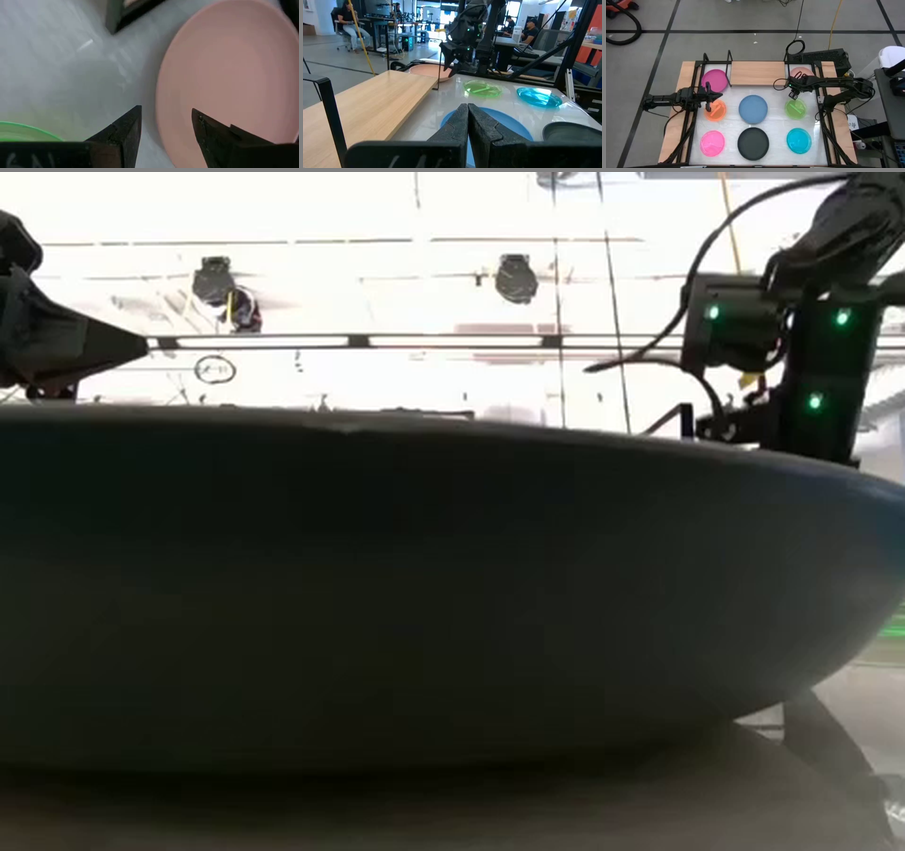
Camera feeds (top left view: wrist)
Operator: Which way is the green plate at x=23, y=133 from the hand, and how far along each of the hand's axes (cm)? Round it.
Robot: left 11 cm, down 2 cm and forward 0 cm
